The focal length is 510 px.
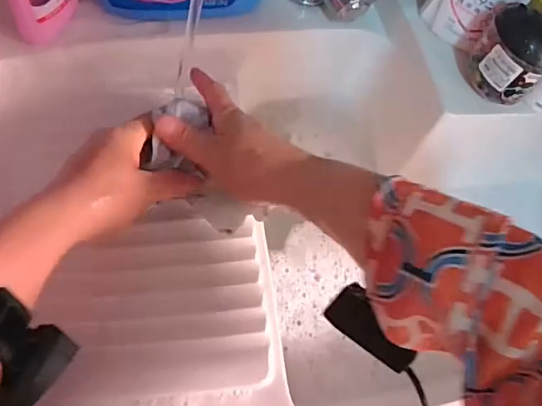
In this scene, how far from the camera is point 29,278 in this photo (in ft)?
0.912

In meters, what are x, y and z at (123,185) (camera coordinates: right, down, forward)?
(-0.101, -0.012, 0.343)

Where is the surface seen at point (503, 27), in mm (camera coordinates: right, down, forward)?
(212, -154, 404)

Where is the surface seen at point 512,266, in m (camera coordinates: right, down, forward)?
(0.131, 0.032, 0.251)

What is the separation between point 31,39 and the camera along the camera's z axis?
18.16 inches

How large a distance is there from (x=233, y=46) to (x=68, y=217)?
11.37 inches

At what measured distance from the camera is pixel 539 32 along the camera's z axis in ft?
1.331

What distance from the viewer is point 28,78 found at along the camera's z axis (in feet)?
1.510

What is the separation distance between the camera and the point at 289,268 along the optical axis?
0.549 metres

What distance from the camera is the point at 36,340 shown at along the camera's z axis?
0.899 feet

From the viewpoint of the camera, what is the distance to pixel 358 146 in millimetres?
614

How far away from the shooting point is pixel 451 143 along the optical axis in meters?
0.546

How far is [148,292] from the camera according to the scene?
15.46 inches
